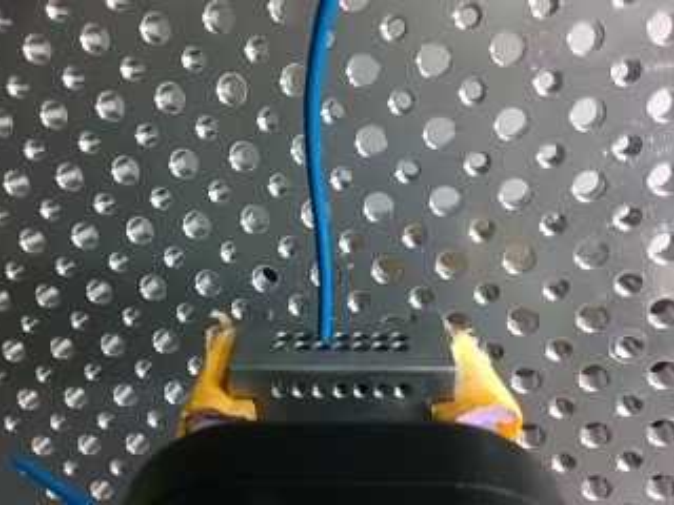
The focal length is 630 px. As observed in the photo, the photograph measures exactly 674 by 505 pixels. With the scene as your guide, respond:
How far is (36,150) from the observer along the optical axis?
0.689 feet

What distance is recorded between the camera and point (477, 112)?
0.182 metres

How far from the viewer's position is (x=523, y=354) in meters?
0.200

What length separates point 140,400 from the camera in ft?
0.751

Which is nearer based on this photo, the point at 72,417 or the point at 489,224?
the point at 489,224

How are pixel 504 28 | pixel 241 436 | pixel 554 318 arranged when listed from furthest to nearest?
pixel 554 318 → pixel 504 28 → pixel 241 436

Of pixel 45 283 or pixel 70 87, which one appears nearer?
pixel 70 87

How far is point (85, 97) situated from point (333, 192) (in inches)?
3.30

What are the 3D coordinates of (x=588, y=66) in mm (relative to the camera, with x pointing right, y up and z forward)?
(68, 50, 174)

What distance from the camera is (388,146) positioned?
0.189m

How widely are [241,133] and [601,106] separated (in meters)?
0.104

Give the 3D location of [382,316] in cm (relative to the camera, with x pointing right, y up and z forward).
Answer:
(1.5, -2.1, 20.5)

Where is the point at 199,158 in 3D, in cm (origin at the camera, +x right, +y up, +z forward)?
(-4.3, 2.9, 20.0)

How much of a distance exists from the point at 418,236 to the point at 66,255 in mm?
120

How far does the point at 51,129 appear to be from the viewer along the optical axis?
20.5cm

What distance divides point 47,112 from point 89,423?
113 millimetres

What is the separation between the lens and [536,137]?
7.16 inches

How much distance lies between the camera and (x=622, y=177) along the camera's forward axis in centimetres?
18.1

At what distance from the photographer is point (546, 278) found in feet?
0.631

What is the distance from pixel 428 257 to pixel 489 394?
0.298ft

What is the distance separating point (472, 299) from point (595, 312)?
0.120 feet

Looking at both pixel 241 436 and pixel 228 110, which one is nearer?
pixel 241 436

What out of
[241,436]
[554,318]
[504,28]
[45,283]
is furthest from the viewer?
[45,283]
